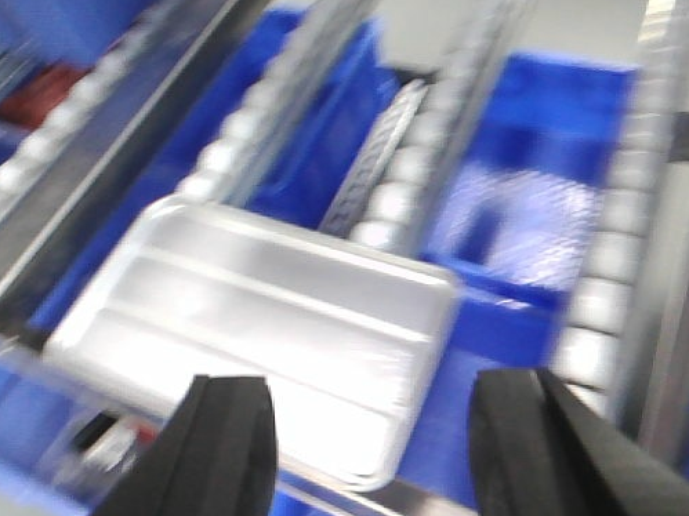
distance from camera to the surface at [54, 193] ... 19.8 inches
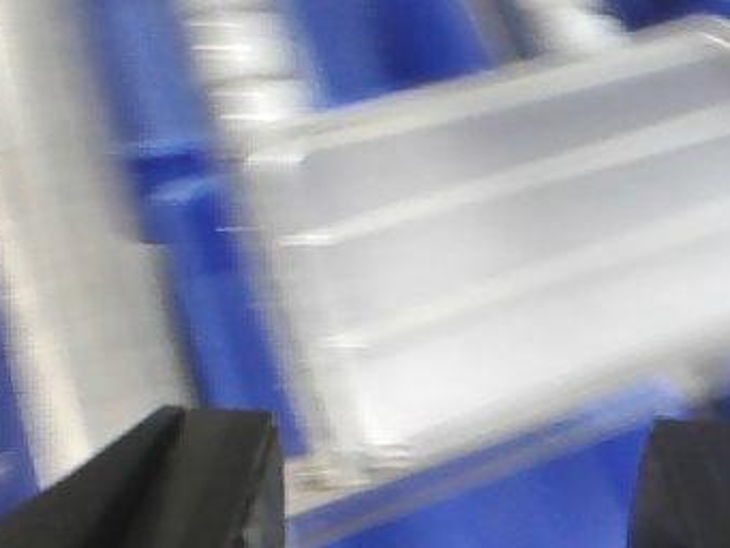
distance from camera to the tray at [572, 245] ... 14.3 inches
